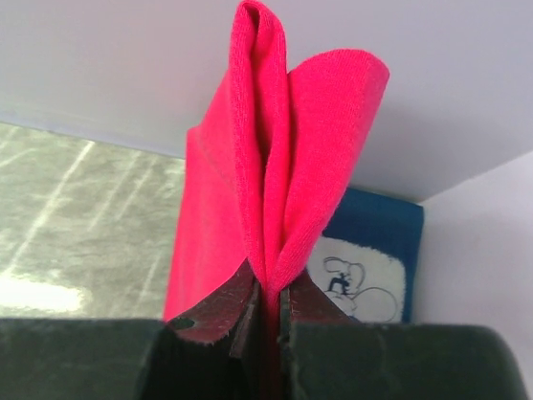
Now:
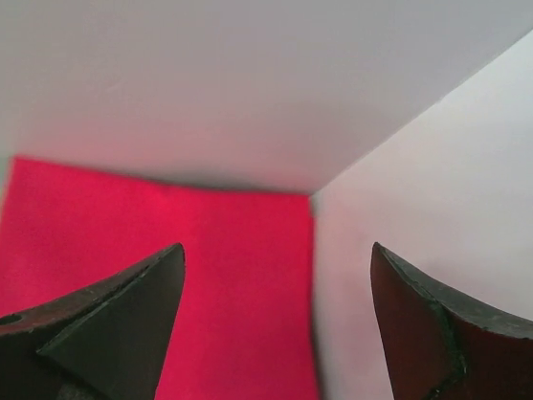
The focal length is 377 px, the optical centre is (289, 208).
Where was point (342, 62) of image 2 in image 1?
[495, 98]
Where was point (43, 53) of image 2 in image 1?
hidden
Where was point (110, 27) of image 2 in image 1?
hidden
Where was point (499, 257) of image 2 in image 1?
out of view
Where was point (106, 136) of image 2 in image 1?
hidden
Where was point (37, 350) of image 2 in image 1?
on the gripper
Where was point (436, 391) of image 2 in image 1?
on the gripper
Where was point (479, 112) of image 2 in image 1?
out of view
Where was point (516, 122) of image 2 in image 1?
out of view
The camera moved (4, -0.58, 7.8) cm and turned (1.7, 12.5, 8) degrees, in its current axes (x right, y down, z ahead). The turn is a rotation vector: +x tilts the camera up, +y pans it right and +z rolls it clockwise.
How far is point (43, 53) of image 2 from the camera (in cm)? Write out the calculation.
Same point in image 1: hidden, so can't triangulate
Depth ≈ 16.0 cm
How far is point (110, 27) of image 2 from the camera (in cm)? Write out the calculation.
Same point in image 1: hidden, so can't triangulate
Depth ≈ 14.9 cm
